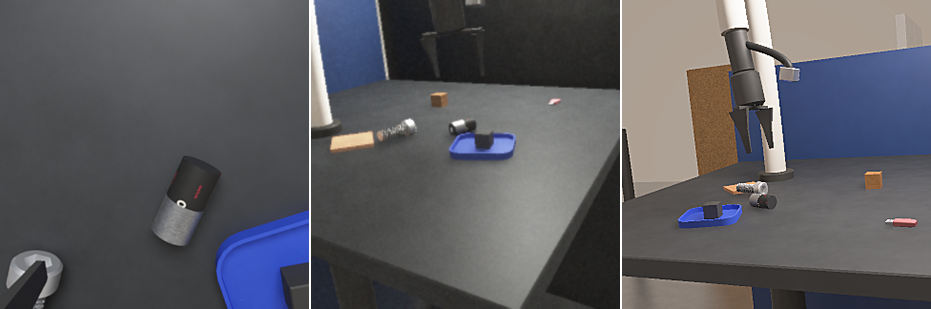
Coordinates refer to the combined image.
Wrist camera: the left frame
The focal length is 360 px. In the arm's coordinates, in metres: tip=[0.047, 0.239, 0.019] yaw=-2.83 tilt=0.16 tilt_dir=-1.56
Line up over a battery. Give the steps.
Battery: at (185, 201)
Going straight down, the gripper lands at: (181, 197)
Error right in the image ~ 0.002 m
Error up in the image ~ -0.002 m
Image right, in the arm's axes = (cos(yaw), sin(yaw)) = (cos(-2.83), sin(-2.83)) = (-0.952, -0.307)
Image up, in the arm's axes = (-sin(yaw), cos(yaw)) = (0.307, -0.952)
Move = error right * image right + error up * image up = 0.002 * (-0.952, -0.307) + (-0.002) * (0.307, -0.952) = (-0.003, 0.001) m
Target = tip + move = (0.047, 0.239) + (-0.003, 0.001) = (0.044, 0.240) m
Length of the move = sqrt((-0.003)**2 + 0.001**2) = 0.003 m
Lined up before the move (within 0.02 m)? 0.003 < 0.02, so yes
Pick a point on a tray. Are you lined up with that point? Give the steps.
Tray: at (298, 244)
Going straight down, the gripper lands at: (181, 197)
Error right in the image ~ 0.078 m
Error up in the image ~ -0.041 m
Image right, in the arm's axes = (cos(yaw), sin(yaw)) = (cos(-2.83), sin(-2.83)) = (-0.952, -0.307)
Image up, in the arm's axes = (-sin(yaw), cos(yaw)) = (0.307, -0.952)
Move = error right * image right + error up * image up = 0.078 * (-0.952, -0.307) + (-0.041) * (0.307, -0.952) = (-0.087, 0.015) m
Target = tip + move = (0.047, 0.239) + (-0.087, 0.015) = (-0.040, 0.254) m
Length of the move = sqrt((-0.087)**2 + 0.015**2) = 0.088 m
Lined up (within 0.02 m)? 0.088 >= 0.02, so no
